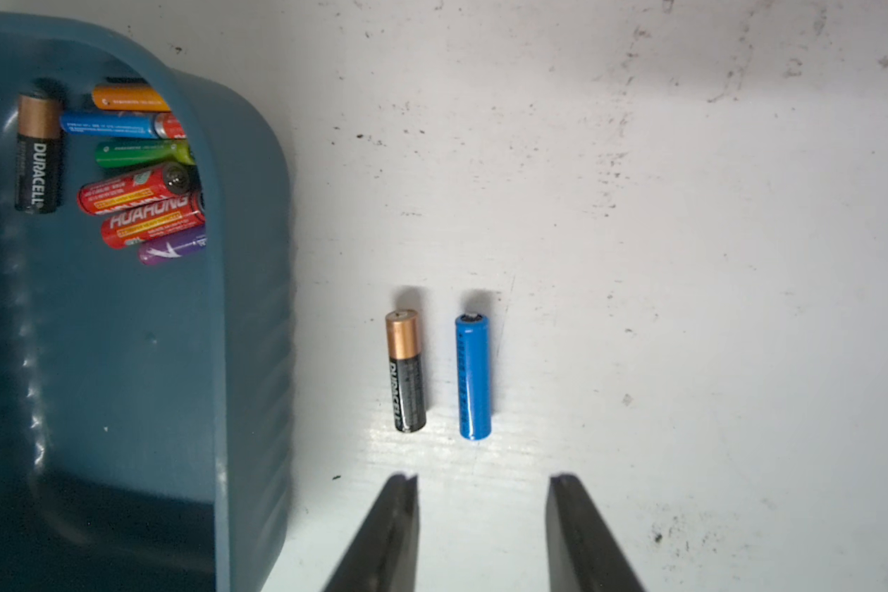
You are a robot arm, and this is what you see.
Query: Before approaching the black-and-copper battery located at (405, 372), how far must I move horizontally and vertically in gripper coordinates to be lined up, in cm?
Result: The gripper should go 3cm left and 5cm down.
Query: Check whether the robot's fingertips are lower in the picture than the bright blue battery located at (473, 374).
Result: Yes.
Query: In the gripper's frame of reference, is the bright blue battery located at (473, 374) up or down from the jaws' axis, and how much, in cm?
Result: The gripper should go 5cm down.
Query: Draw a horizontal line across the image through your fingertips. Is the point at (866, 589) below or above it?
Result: In the image, the point at (866, 589) is below the fingertips.
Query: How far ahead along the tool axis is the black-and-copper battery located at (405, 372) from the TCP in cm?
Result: Around 9cm to go.
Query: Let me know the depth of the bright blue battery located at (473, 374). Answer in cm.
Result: That's 19cm.
